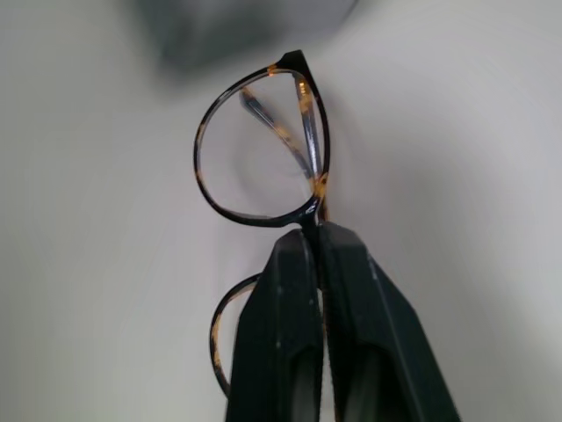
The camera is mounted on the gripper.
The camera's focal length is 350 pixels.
Pixel (306,229): more than 6.1 cm from the lens or not?
Answer:
Yep
Could you check if pixel (355,258) is closer to the camera than 3 cm?
Answer:
Nope
How far is pixel (392,307) from me, looking through this camera?
Answer:
6.6 cm
Would pixel (309,250) be more than 20 cm from the camera in this shot?
Answer:
Nope
